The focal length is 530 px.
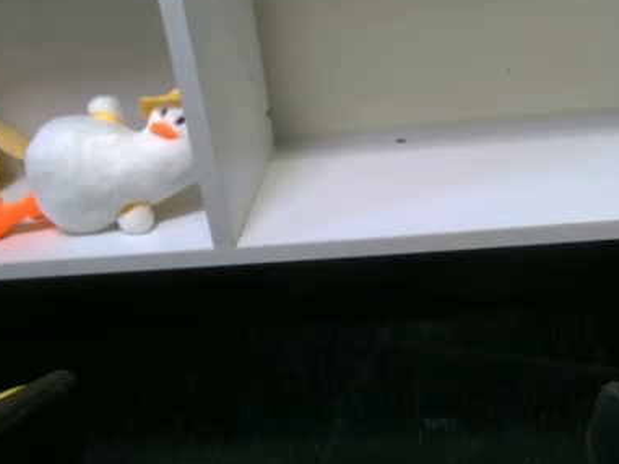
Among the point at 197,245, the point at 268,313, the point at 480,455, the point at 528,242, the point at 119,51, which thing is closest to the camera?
the point at 480,455

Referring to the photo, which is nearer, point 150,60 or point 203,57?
point 203,57

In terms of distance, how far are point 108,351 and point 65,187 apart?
0.427 ft

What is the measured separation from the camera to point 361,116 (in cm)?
47.1

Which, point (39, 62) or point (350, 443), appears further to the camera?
point (39, 62)

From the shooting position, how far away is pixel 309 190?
0.383m

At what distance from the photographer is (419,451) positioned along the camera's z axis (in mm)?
284

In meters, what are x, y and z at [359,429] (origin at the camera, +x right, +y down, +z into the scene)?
(0.029, 0.112, 0.302)

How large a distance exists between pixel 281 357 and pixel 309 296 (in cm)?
6.6

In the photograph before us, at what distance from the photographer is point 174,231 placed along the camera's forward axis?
1.133ft

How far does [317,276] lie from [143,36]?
0.783 ft

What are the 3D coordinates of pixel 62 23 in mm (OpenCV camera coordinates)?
(-196, -166, 429)

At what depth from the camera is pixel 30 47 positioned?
43.9cm

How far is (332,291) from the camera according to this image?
16.40 inches

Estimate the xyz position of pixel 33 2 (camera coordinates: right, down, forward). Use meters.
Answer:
(-0.216, -0.180, 0.423)

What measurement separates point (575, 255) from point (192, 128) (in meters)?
0.305

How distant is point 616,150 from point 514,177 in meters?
0.090

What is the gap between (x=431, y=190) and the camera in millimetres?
359

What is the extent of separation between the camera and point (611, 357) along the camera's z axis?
31.8 cm

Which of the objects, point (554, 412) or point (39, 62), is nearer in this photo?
point (554, 412)

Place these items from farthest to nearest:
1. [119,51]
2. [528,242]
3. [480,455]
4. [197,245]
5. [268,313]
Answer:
[119,51] > [268,313] > [197,245] > [528,242] > [480,455]

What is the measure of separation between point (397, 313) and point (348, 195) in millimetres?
93

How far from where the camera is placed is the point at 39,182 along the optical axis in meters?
0.339
